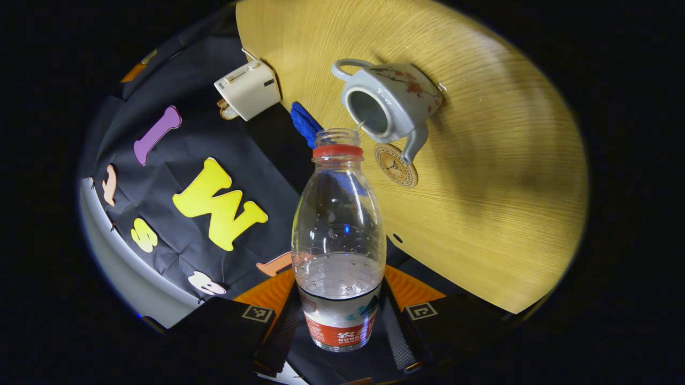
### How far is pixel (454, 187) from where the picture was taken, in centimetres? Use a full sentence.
The depth of pixel (454, 187) is 22.3cm.

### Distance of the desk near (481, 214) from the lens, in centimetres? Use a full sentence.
The estimated depth of the desk near (481, 214) from the camera is 19.8cm.

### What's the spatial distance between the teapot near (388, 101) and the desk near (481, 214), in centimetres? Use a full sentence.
distance from the teapot near (388, 101) to the desk near (481, 214) is roughly 23.6cm

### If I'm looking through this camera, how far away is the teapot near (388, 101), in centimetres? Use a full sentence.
In this image, the depth of the teapot near (388, 101) is roughly 11.3cm.

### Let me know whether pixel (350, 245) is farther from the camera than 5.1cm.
yep

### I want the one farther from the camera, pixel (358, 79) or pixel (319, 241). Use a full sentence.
Between pixel (358, 79) and pixel (319, 241), the more distant from the lens is pixel (358, 79).

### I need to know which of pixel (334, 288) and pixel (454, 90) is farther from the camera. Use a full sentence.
Out of pixel (334, 288) and pixel (454, 90), the one further from the camera is pixel (454, 90).

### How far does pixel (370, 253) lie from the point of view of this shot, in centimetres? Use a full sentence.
The distance from the camera to pixel (370, 253) is 8.3cm.

